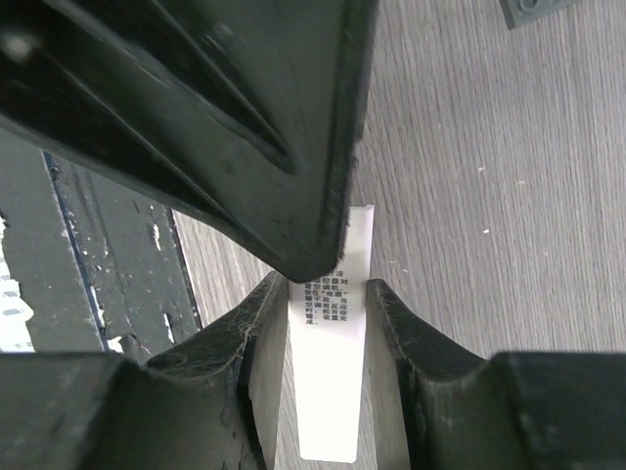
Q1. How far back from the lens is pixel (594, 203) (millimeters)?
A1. 222 millimeters, roughly.

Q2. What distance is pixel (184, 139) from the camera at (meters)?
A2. The camera is 0.079 meters from pixel (184, 139).

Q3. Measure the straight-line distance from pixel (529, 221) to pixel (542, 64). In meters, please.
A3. Close to 0.083 meters.

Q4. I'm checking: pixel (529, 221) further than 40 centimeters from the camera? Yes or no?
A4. no

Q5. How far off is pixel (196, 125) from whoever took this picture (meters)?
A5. 0.076 meters or so.

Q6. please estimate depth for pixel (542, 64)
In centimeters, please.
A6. 21.2 centimeters from the camera.

